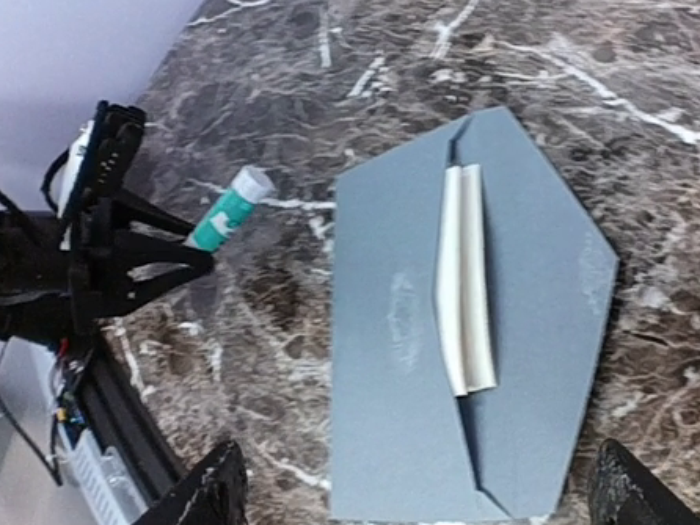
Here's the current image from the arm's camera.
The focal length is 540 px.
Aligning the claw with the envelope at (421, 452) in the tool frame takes 0.2 cm to the right and 12.3 cm down.
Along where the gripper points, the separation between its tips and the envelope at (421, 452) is 9.9 cm.
